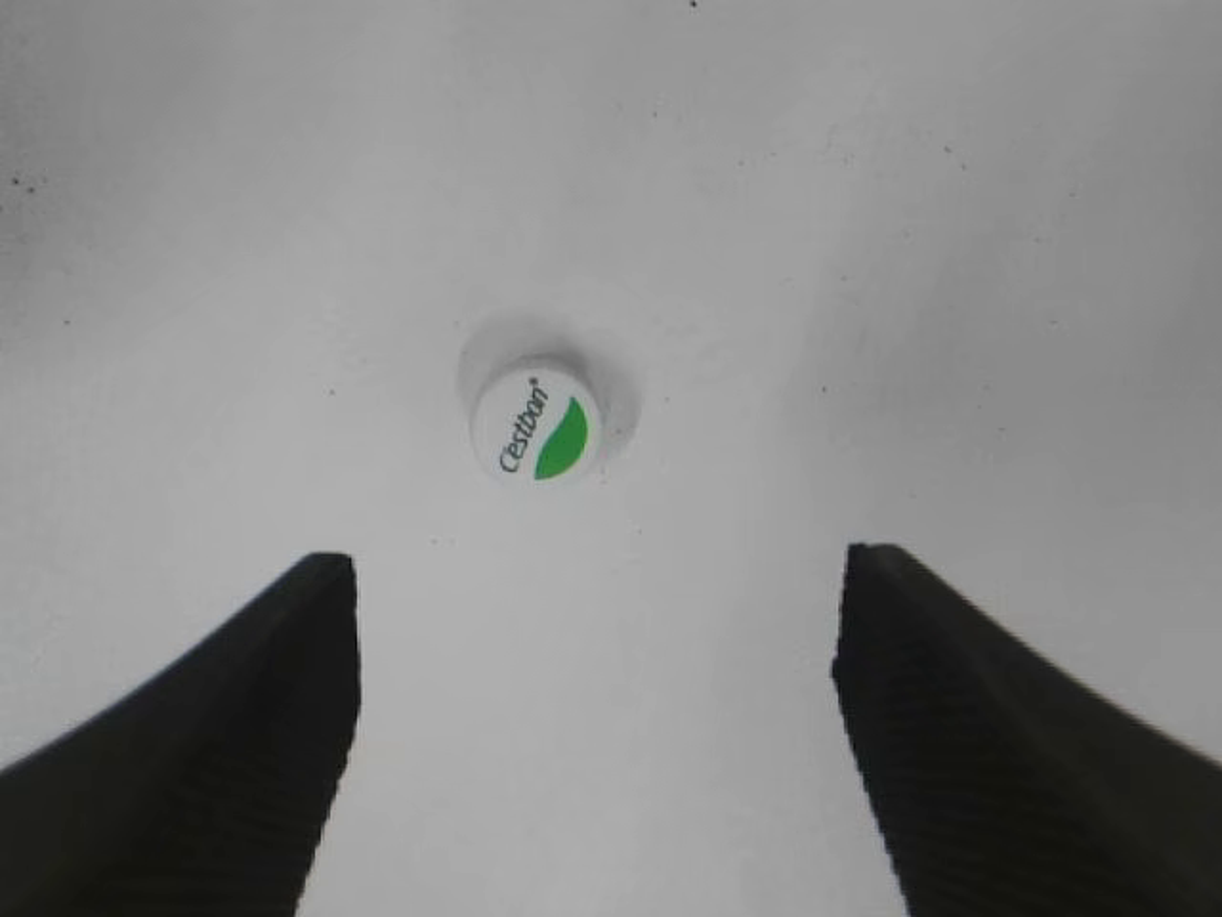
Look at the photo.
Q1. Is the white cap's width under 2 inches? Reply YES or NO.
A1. YES.

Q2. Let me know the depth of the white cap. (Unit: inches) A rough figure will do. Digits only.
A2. 8

